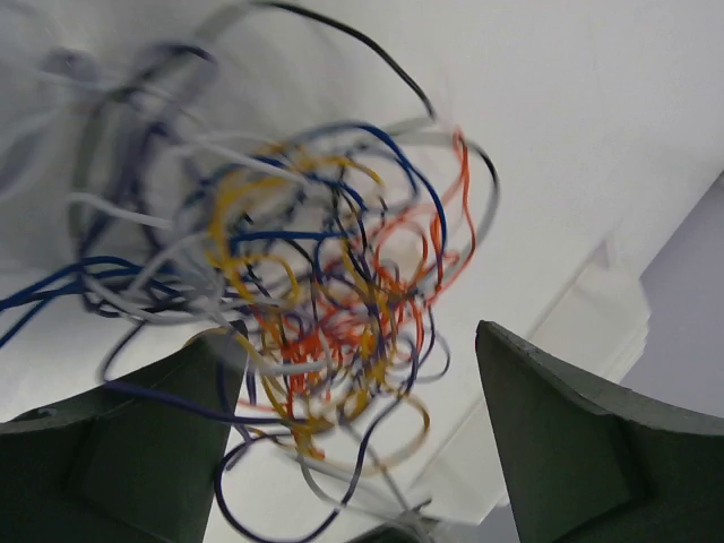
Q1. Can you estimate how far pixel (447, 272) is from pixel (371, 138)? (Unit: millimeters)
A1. 121 mm.

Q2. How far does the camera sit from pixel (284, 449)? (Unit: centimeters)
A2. 25.0 cm.

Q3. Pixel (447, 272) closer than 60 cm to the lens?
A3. Yes.

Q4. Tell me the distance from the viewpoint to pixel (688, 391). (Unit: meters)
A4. 0.758 m.

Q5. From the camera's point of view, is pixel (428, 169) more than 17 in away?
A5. No.

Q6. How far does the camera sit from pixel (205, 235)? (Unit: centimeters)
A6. 12.9 cm.

